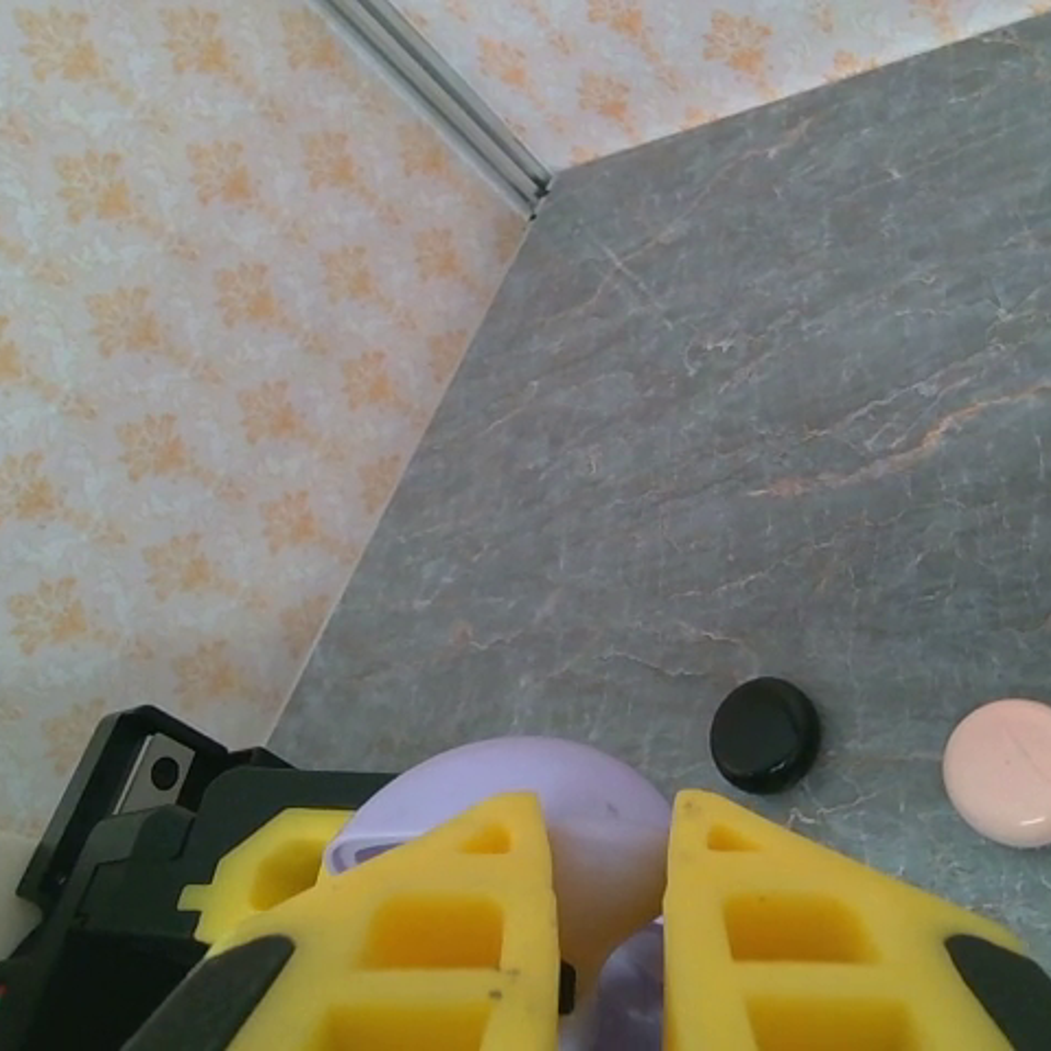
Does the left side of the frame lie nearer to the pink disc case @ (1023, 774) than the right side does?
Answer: no
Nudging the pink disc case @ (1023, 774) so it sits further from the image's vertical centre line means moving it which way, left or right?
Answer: right
